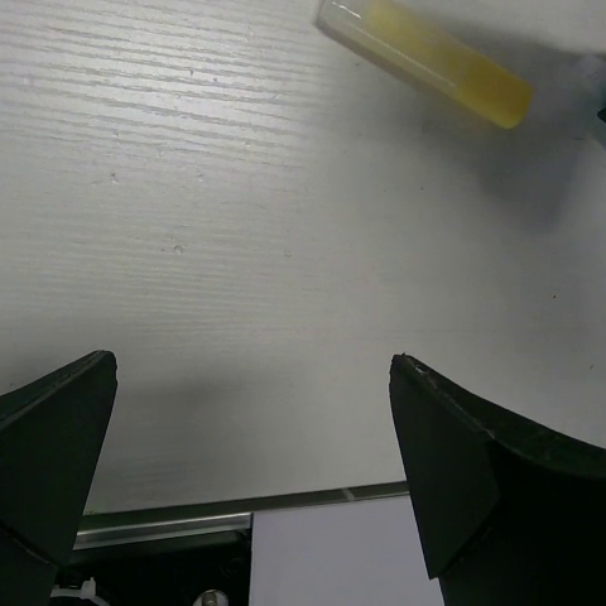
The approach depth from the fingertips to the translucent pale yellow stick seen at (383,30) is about sixteen centimetres.
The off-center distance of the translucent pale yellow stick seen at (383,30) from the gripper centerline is six centimetres right.
